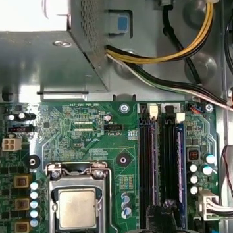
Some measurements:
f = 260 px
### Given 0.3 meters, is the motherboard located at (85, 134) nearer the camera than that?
Yes.

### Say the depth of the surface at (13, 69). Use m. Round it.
Roughly 0.14 meters.

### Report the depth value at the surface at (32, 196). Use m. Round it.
Roughly 0.22 meters.

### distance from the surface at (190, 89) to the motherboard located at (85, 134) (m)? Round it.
Roughly 0.10 meters.

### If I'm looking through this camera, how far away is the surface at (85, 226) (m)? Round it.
Roughly 0.22 meters.

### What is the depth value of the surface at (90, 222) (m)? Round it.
Roughly 0.21 meters.

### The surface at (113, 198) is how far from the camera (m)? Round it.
Roughly 0.22 meters.

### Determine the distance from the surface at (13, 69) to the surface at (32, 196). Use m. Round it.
Roughly 0.12 meters.

